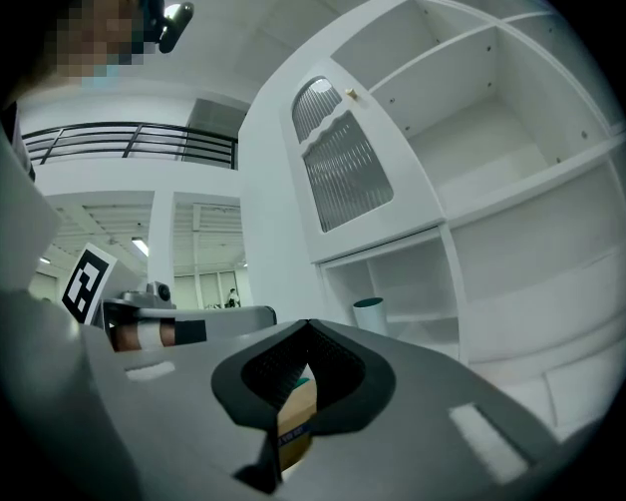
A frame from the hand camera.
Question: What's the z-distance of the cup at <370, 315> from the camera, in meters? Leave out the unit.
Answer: 0.320

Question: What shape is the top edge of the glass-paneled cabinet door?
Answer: Rounded, like an arch

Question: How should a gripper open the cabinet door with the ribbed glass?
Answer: Grip the small knob gently and swing the door open slowly, taking care not to knock the glass.

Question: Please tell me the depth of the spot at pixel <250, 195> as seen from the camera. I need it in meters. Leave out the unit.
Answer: 1.416

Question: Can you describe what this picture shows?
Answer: A fisheye view over a dark gripper shows a white cabinet with open shelves and a ribbed-glass door, with a black railing and a black-and-white marker off to the left.

